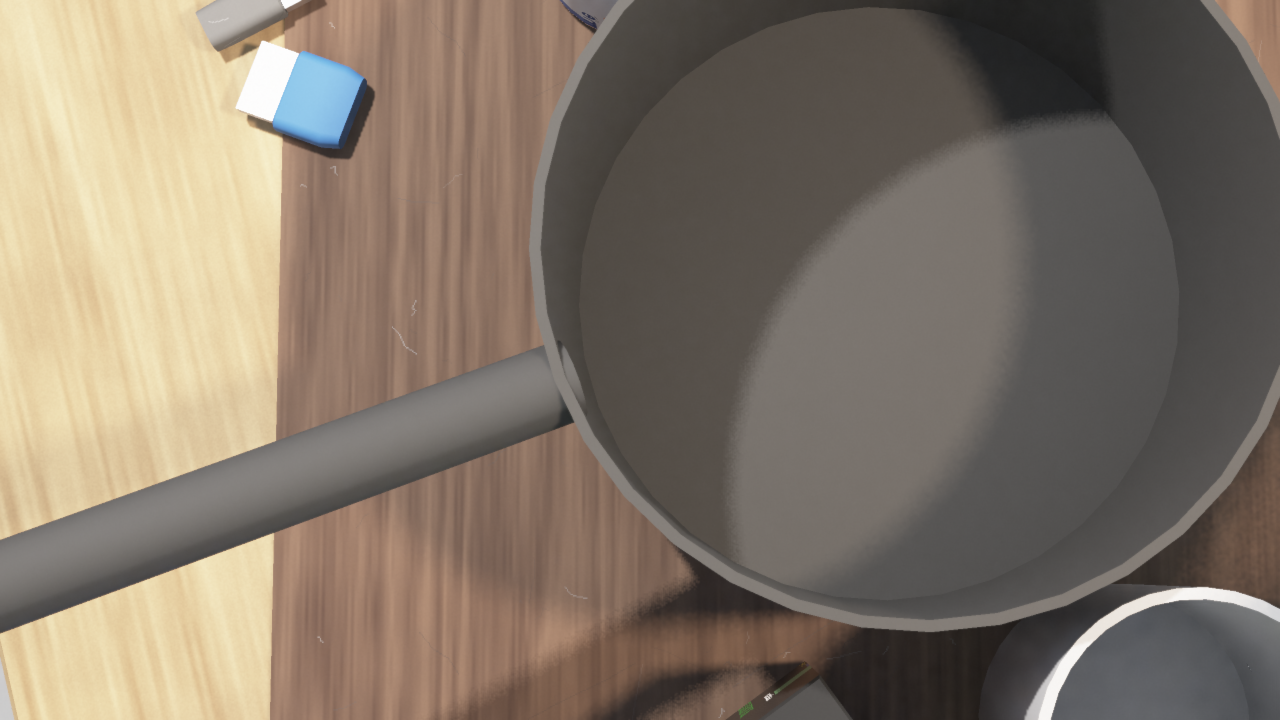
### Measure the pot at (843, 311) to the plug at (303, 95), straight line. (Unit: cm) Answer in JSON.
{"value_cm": 18.4}

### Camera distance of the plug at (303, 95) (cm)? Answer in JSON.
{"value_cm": 61.3}

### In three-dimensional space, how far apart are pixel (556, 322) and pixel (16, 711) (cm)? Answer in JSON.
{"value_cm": 22.8}

